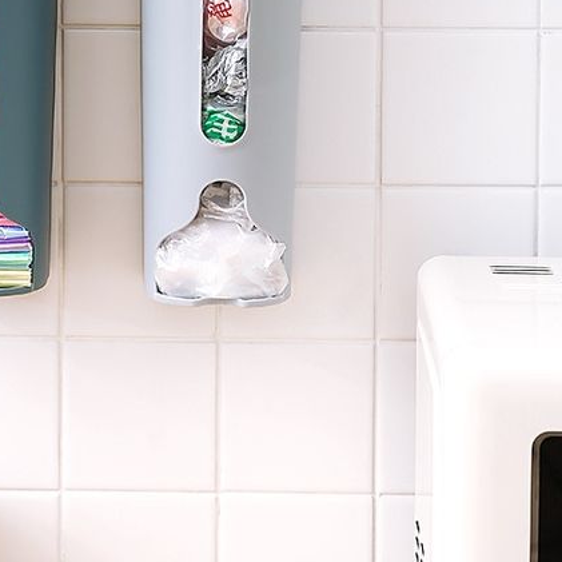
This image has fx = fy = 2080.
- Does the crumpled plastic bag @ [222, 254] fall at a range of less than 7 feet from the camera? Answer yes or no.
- yes
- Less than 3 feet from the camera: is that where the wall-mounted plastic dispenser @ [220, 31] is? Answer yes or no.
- no
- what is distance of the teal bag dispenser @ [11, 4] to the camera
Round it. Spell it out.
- four feet
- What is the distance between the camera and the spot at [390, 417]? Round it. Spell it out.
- five feet
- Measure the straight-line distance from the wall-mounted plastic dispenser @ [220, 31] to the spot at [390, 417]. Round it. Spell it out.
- one foot
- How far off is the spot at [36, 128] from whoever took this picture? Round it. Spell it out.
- four feet
